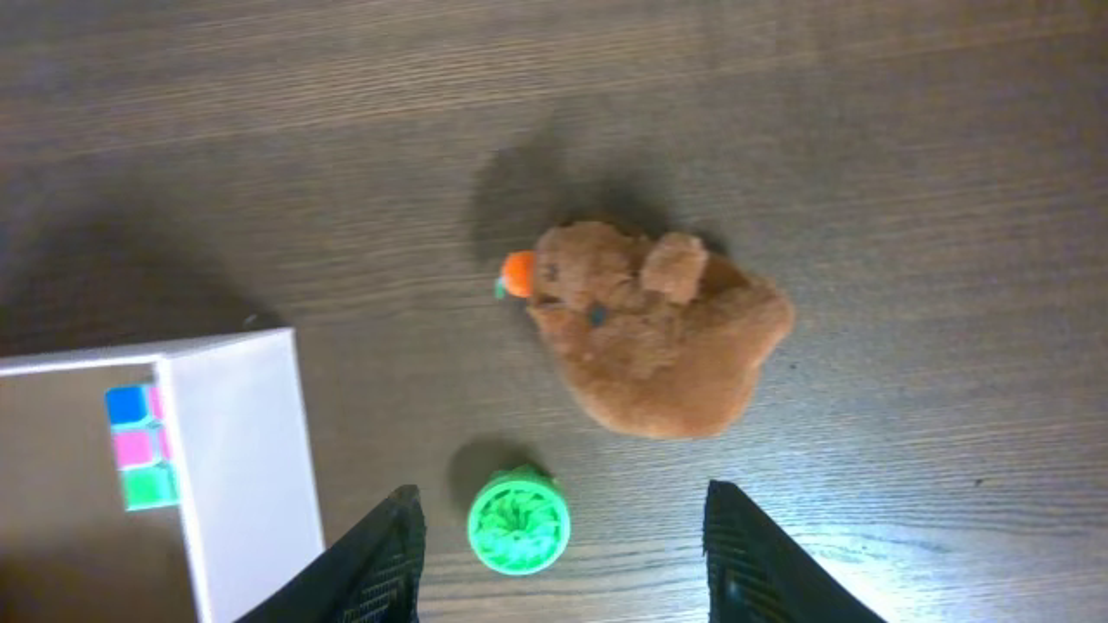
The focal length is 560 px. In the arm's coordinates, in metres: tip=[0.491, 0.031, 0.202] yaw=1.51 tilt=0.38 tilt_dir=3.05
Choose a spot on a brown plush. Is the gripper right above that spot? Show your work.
Brown plush: pixel (663, 326)
Going straight down, the gripper lands at: (546, 356)
Gap right in the picture ≈ 0.046 m
Gap up in the picture ≈ 0.023 m
Picture right, in the arm's axes = (cos(yaw), sin(yaw)) = (cos(1.51), sin(1.51)) = (0.061, 0.998)
Picture up, in the arm's axes = (-sin(yaw), cos(yaw)) = (-0.998, 0.061)
Move = gap right * picture right + gap up * picture up = 0.046 * (0.061, 0.998) + 0.023 * (-0.998, 0.061) = (-0.020, 0.047) m
Goal = tip + move = (0.491, 0.031) + (-0.020, 0.047) = (0.471, 0.078) m
Length of the move = sqrt((-0.020)^2 + 0.047^2) = 0.051 m
Lined up (within 0.02 m)? 0.051 >= 0.02, so no
